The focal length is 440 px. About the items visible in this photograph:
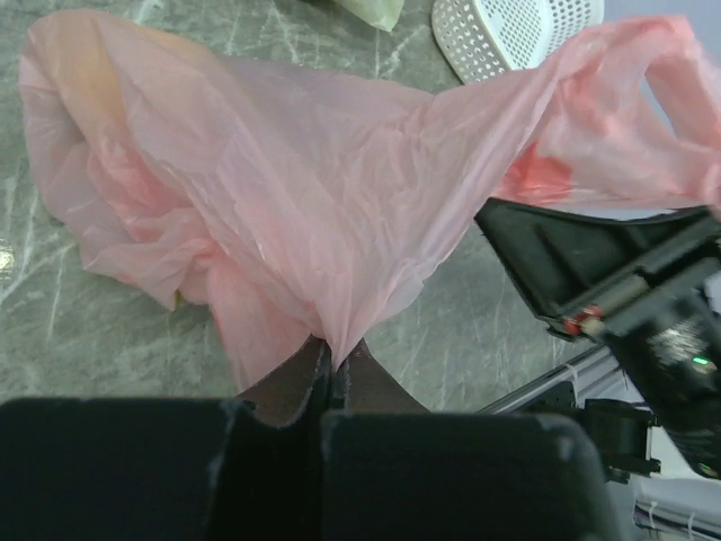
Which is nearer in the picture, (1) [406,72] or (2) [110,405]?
(2) [110,405]

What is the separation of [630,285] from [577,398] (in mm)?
524

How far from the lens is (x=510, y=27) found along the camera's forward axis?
2.190ft

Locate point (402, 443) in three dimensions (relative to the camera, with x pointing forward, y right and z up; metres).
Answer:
(0.032, 0.003, -0.012)

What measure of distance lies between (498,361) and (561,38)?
1.766ft

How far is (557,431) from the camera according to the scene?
0.033 meters

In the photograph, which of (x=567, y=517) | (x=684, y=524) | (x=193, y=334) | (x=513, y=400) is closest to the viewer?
(x=567, y=517)

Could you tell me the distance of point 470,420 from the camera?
33 mm

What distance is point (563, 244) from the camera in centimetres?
24.3

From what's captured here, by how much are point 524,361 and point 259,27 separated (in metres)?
0.515

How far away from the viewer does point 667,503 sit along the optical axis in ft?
2.359

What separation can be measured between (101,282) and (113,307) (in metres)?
0.019

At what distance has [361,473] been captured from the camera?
0.031 metres

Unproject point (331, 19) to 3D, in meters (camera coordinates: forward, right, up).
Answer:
(0.460, -0.028, 0.267)

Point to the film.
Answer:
(316,169)

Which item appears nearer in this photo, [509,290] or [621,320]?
[621,320]

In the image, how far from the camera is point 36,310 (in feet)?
0.934

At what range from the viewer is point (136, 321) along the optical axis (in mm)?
320
